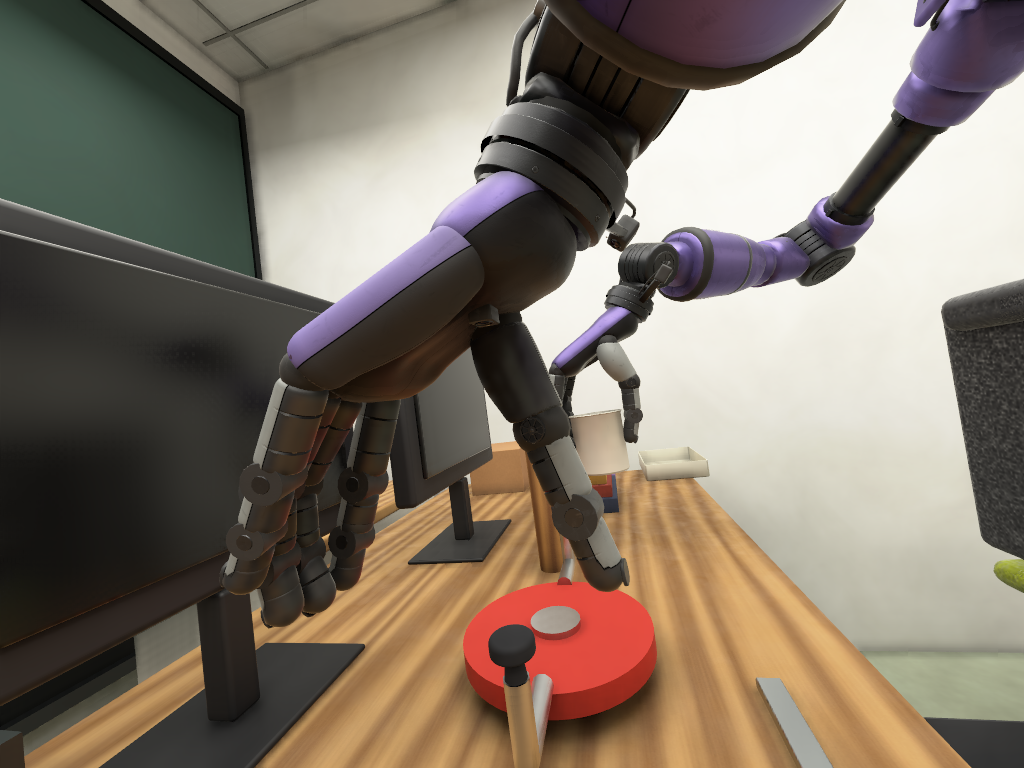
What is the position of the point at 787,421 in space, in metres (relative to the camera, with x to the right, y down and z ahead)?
(1.014, 0.138, 1.481)

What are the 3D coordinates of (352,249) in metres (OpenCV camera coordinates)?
(-0.755, -0.637, 1.905)

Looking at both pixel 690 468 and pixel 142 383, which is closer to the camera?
pixel 142 383

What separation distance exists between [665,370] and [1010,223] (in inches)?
46.56

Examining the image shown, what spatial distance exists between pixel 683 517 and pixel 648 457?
0.63 metres

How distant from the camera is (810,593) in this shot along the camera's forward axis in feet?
4.79

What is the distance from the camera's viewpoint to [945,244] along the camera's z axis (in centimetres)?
137.7

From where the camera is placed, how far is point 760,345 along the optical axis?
150.4 cm

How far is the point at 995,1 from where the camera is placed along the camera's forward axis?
1.680ft

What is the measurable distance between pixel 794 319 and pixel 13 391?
6.068 ft

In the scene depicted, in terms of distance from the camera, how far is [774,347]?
4.899ft

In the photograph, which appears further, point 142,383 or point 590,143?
point 142,383

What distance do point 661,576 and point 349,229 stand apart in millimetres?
1931

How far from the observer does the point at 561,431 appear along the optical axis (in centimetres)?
26.2

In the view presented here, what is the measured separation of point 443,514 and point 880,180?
1.22m

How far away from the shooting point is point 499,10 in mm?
1750

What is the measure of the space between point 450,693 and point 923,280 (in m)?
1.90

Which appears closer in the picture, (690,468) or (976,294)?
(976,294)

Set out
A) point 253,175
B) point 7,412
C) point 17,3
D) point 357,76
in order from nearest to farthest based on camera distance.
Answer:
point 7,412 < point 17,3 < point 357,76 < point 253,175

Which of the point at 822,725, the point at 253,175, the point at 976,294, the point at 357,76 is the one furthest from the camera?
the point at 253,175

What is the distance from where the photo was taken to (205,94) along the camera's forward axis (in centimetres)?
184.1

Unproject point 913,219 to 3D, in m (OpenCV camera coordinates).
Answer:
(1.395, -0.572, 1.398)

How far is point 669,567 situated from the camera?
2.117 ft
